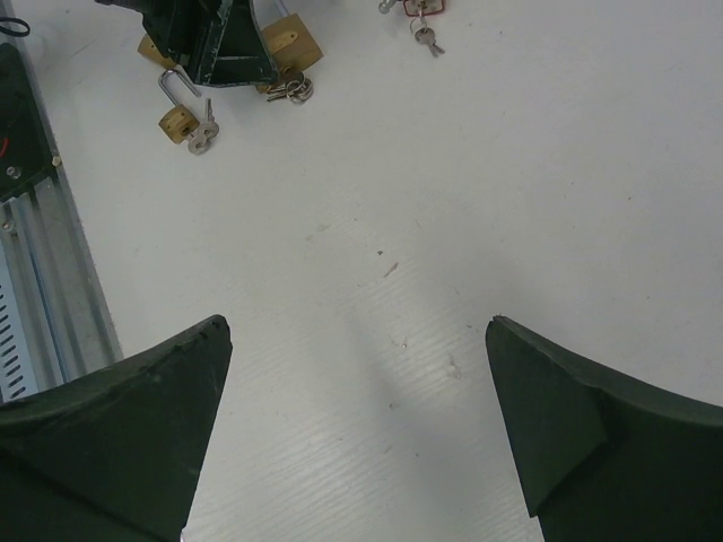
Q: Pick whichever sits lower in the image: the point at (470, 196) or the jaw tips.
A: The jaw tips
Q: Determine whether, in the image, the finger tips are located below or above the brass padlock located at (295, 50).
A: Below
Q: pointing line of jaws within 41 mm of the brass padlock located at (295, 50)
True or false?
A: False
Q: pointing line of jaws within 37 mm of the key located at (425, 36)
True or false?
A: False
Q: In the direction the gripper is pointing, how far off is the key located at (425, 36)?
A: 0.312 m
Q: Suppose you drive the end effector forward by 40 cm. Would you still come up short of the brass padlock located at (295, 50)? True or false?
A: False
